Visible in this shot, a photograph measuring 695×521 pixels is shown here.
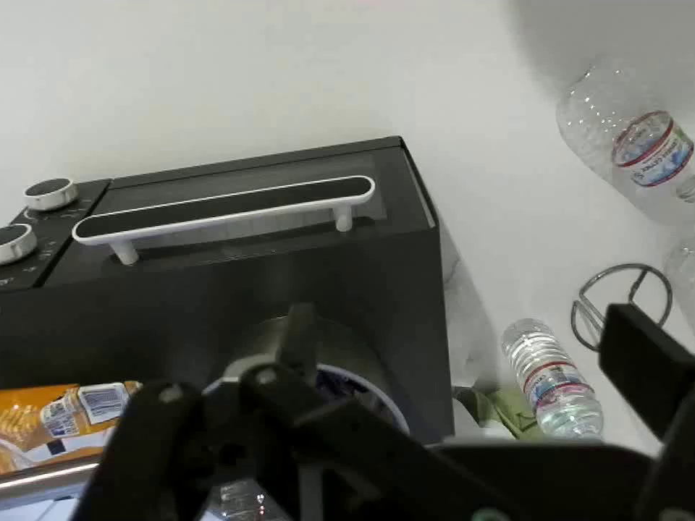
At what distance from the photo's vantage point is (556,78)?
0.516 m

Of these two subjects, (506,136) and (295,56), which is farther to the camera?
(506,136)

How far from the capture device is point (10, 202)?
554 mm

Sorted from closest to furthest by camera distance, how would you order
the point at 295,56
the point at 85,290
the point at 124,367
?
the point at 85,290 < the point at 124,367 < the point at 295,56

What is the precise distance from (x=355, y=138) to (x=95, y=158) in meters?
0.260

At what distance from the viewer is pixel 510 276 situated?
61.0 cm

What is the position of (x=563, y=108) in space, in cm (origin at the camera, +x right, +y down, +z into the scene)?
(21.7, -15.2, 52.7)

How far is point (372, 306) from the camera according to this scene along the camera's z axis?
0.405 metres

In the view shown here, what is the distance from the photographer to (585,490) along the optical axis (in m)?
0.084

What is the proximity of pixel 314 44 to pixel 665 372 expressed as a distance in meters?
0.449

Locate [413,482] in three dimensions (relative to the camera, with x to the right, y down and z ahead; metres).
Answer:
(0.010, 0.032, 0.077)

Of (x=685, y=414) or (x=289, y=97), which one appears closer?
(x=685, y=414)

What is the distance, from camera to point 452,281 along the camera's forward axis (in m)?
0.609

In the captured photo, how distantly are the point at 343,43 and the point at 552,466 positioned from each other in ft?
1.553

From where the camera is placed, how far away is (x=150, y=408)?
104 mm

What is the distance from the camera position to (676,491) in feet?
0.238

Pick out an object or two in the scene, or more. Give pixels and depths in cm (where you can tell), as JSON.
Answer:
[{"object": "wire stand", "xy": [618, 297]}, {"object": "bottom knob", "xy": [4, 246], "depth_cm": 39.6}]

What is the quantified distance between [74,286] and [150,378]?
0.310ft
